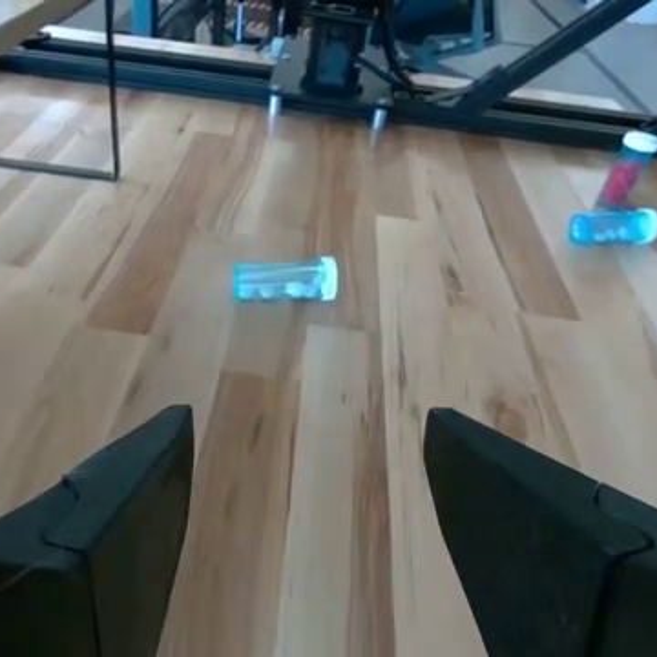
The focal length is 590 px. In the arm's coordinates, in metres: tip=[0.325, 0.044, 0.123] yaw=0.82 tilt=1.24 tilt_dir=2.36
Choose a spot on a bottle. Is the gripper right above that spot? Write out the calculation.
Bottle: pixel (604, 227)
Spot straight below the gripper: below the image
Gap right in the image ≈ 0.260 m
Gap up in the image ≈ 0.329 m
Image right, in the arm's axes = (cos(yaw), sin(yaw)) = (cos(0.82), sin(0.82)) = (0.682, 0.731)
Image up, in the arm's axes = (-sin(yaw), cos(yaw)) = (-0.731, 0.682)
Move = gap right × image right + gap up × image up = 0.260 × (0.682, 0.731) + 0.329 × (-0.731, 0.682) = (-0.063, 0.414) m
Goal = tip + move = (0.325, 0.044) + (-0.063, 0.414) = (0.262, 0.458) m
Distance to move = √((-0.063)² + 0.414²) = 0.419 m
Lined up (within 0.02 m)? 0.419 ≥ 0.02, so no
